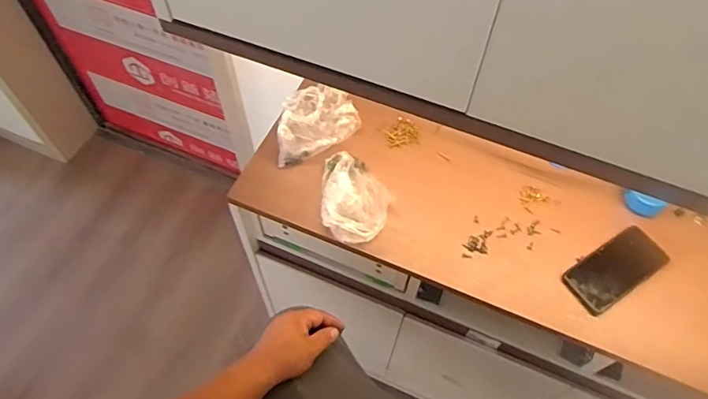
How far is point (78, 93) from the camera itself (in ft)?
8.513

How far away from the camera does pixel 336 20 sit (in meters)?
0.590

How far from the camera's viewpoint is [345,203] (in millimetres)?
853

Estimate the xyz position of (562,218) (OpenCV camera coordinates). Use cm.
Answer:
(35.4, 3.1, 88.4)

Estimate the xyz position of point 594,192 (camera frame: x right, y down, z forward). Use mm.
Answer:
(421, -13, 910)

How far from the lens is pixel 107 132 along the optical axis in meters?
2.631

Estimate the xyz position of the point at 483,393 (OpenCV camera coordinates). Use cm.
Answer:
(31.0, 46.5, 124.6)

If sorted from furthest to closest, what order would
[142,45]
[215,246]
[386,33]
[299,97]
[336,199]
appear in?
[215,246], [142,45], [299,97], [336,199], [386,33]

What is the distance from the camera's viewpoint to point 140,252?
7.586 ft

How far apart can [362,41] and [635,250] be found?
0.570 meters

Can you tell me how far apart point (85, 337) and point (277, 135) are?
5.806ft

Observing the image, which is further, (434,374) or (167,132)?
(167,132)

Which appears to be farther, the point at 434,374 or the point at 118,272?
the point at 118,272

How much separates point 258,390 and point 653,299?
605 millimetres

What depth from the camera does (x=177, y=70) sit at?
1.982m

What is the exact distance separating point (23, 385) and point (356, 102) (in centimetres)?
205.3

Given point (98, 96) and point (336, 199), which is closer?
point (336, 199)

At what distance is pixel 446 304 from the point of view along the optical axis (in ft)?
3.303

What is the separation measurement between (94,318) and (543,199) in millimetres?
2033

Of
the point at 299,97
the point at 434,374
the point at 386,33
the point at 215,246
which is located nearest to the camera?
the point at 386,33

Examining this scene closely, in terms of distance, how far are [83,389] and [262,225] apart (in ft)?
5.364

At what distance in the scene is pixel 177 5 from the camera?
1.853 feet

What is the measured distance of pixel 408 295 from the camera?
0.983 metres
